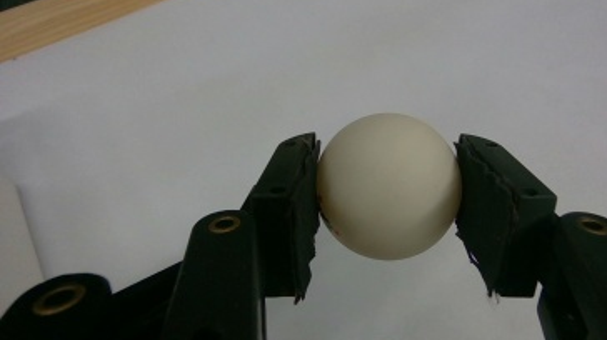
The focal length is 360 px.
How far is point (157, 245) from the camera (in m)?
0.21
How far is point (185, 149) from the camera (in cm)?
24.1
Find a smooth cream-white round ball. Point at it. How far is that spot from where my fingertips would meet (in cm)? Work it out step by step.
Where the fingertips would meet: at (384, 175), depth ≈ 11.4 cm
Smooth cream-white round ball: at (389, 180), depth ≈ 8.2 cm
Forward = object depth - fingertip depth = 8.2 - 11.4 = -3.2 cm
Right of the fingertips ≈ -0.2 cm
Down from the fingertips ≈ -0.1 cm
Distance = √(forward² + right² + down²) = √((-3.2)² + (-0.2)² + (-0.1)²) = 3.2 cm
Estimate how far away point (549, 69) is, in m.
0.29
